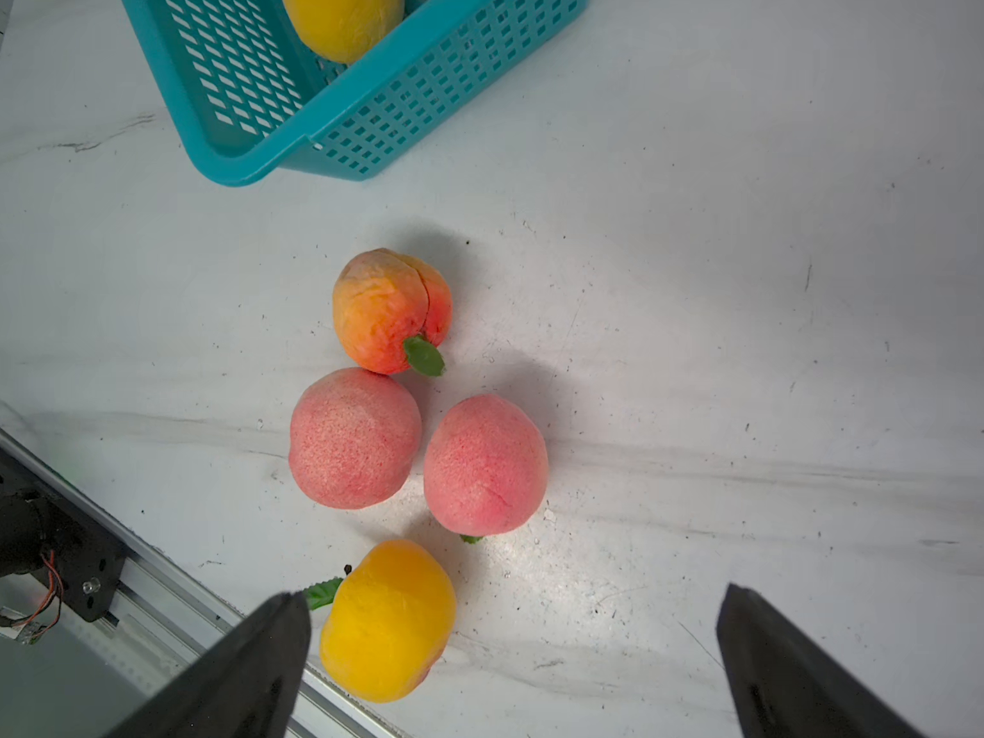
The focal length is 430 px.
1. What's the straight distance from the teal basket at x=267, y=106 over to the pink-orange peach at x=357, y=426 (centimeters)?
19.8
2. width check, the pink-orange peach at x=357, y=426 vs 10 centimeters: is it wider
No.
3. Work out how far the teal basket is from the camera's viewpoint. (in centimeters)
27.0
